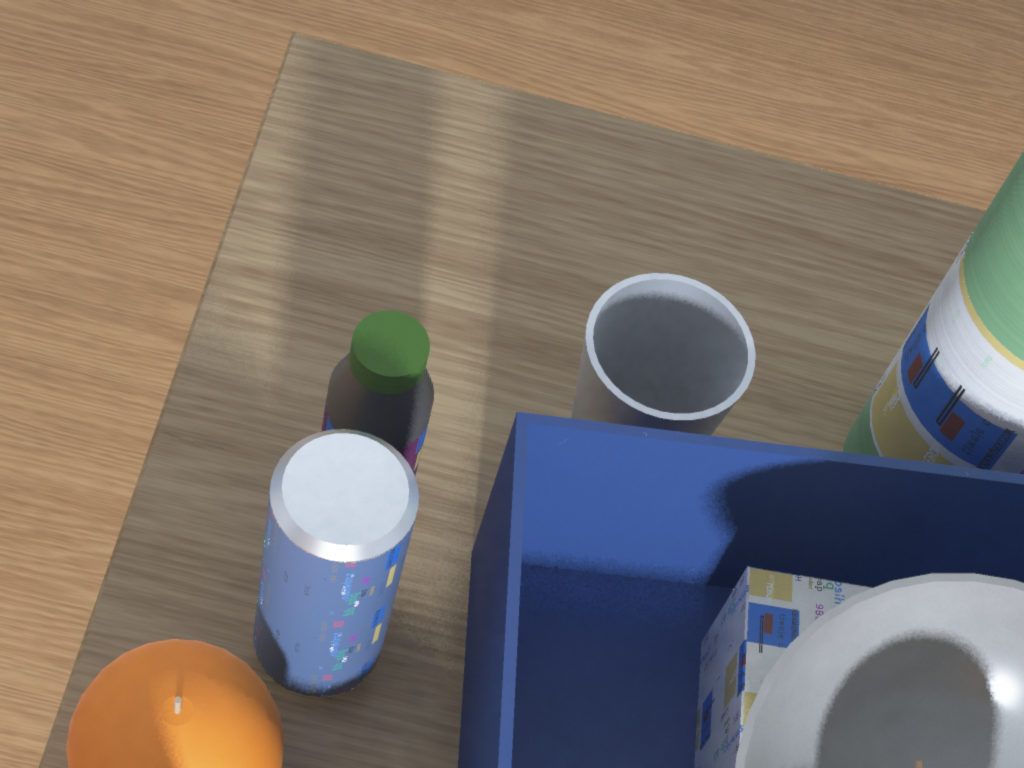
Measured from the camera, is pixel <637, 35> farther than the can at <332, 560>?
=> yes
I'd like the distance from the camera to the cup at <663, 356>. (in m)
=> approximately 0.825 m
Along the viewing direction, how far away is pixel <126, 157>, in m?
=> approximately 1.861 m
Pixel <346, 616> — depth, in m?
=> approximately 0.708 m
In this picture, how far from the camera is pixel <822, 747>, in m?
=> approximately 0.697 m
